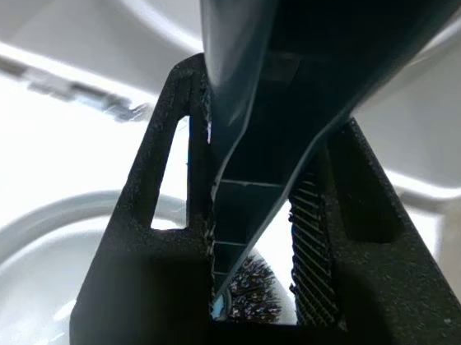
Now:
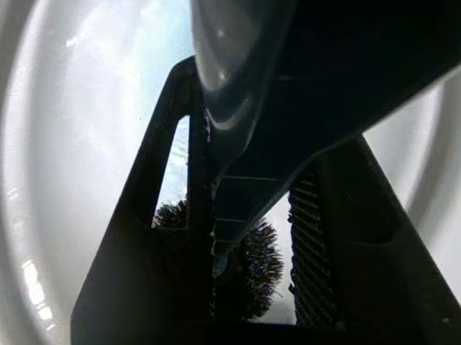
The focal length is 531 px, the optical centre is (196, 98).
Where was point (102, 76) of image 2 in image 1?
out of view
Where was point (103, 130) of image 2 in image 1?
out of view
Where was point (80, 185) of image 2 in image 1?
out of view
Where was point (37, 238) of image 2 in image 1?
out of view
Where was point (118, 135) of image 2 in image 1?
out of view
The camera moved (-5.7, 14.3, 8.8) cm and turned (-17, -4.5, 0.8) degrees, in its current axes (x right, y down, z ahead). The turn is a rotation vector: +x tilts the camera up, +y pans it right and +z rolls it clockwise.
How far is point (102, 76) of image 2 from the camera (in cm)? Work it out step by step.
Same point in image 1: out of view, so can't triangulate
Depth ≈ 41.7 cm
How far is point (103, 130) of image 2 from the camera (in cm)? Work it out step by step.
Same point in image 1: out of view, so can't triangulate
Depth ≈ 41.5 cm
